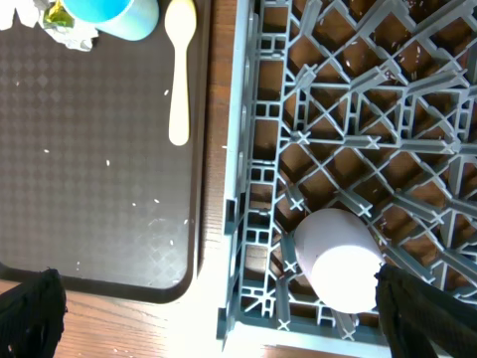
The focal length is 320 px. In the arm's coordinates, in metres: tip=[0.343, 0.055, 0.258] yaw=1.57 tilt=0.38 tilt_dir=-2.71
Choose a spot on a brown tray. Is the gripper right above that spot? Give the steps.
Brown tray: pixel (87, 184)
Spot straight below the gripper: (254, 189)
Gap right in the picture ≈ -0.200 m
Gap up in the picture ≈ 0.000 m
Picture right, in the arm's axes = (cos(yaw), sin(yaw)) = (cos(1.57), sin(1.57)) = (0.001, 1.000)
Picture up, in the arm's axes = (-sin(yaw), cos(yaw)) = (-1.000, 0.001)
Move = gap right × picture right + gap up × picture up = -0.200 × (0.001, 1.000) + 0.000 × (-1.000, 0.001) = (0.000, -0.200) m
Goal = tip + move = (0.343, 0.055) + (0.000, -0.200) = (0.343, -0.145) m
Length of the move = √(0.000² + (-0.200)²) = 0.200 m
Lined up (within 0.02 m)? 0.200 ≥ 0.02, so no
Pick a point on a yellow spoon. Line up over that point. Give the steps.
Yellow spoon: pixel (180, 23)
Spot straight below the gripper: (254, 189)
Gap right in the picture ≈ -0.080 m
Gap up in the picture ≈ 0.177 m
Picture right, in the arm's axes = (cos(yaw), sin(yaw)) = (cos(1.57), sin(1.57)) = (0.001, 1.000)
Picture up, in the arm's axes = (-sin(yaw), cos(yaw)) = (-1.000, 0.001)
Move = gap right × picture right + gap up × picture up = -0.080 × (0.001, 1.000) + 0.177 × (-1.000, 0.001) = (-0.177, -0.080) m
Goal = tip + move = (0.343, 0.055) + (-0.177, -0.080) = (0.166, -0.025) m
Length of the move = √((-0.177)² + (-0.080)²) = 0.194 m
Lined up to begin with (within 0.02 m)? 0.194 ≥ 0.02, so no
